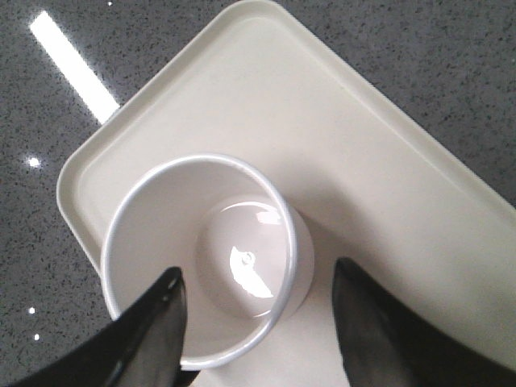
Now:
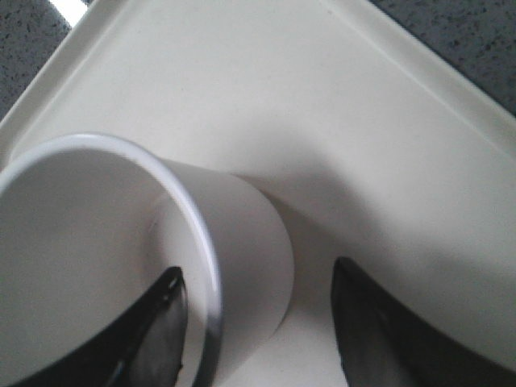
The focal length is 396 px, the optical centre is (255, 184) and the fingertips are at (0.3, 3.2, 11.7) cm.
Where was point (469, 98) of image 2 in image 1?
[435, 151]
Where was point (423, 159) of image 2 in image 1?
[405, 189]
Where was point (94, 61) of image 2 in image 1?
[159, 108]
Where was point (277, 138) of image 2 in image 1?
[302, 169]
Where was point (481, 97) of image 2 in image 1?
[442, 150]
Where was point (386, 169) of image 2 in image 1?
[380, 195]
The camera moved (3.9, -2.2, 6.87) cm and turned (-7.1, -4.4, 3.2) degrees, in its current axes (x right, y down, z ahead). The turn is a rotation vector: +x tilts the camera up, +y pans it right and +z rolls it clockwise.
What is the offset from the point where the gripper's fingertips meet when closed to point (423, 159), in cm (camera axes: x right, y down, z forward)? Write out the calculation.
Match in image 1: (405, 189)
Lens distortion: small
With the camera's turn undone = (405, 189) rotated by (7.1, 4.4, -3.2) degrees = (441, 129)
Shift in y = 129 - 159 = -30 px
Pixels from centre = 129 - 184 = -55 px
Depth = (focal length * move down - pixels from centre * move ahead) / shift = (396 * (-2.2) - (-55) * 6.87) / (-30) = (-871.2 - (-377.85)) / (-30) = -493.35 / (-30) = 16.4 cm
Right of the camera = (x - centre x) * depth / focal length = (423 - 255) * 16.4 / 396 = 7.0 cm
Down from the camera = (y - centre y) * depth / focal length = (159 - 184) * 16.4 / 396 = -1.0 cm
From the fingertips = (right, down, depth) - fingertips = (7.0, -1.0, 16.4) - (0.3, 3.2, 11.7) = (6.7, -4.2, 4.7) cm
Between the fingers? no
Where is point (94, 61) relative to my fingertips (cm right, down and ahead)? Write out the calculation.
Match in image 1: (159, 108)
Lens distortion: small
With the camera's turn undone = (159, 108) rotated by (7.1, 4.4, -3.2) degrees = (183, 62)
Shift in x = 183 - 94 = 89 px
Pixels from centre = 183 - 255 = -72 px
Depth = (focal length * move right - pixels from centre * move ahead) / shift = (396 * 3.9 - (-72) * 6.87) / 89 = (1544.4 - (-494.64)) / 89 = 2039.04 / 89 = 22.9 cm
Right of the camera ~ -9.2 cm
Down from the camera ~ -7.0 cm
From the fingertips = (right, down, depth) - fingertips = (-9.2, -7.0, 22.9) - (0.3, 3.2, 11.7) = (-9.5, -10.2, 11.2) cm
Between the fingers? no
